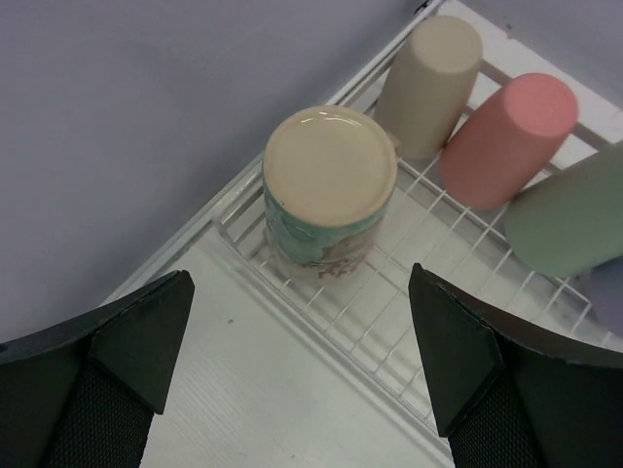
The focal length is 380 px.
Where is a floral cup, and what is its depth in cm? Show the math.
Location: (329, 190)
Opposite edges: (264, 194), (392, 194)
Size in the image = 392 − 264 = 128 px
Physical size ≈ 6.9 cm
Distance from the camera = focal length × physical size / size in the image = 380 × 6.9 / 128 = 20.5 cm
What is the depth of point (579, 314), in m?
0.367
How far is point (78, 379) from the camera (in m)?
0.083
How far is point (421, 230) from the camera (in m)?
0.388
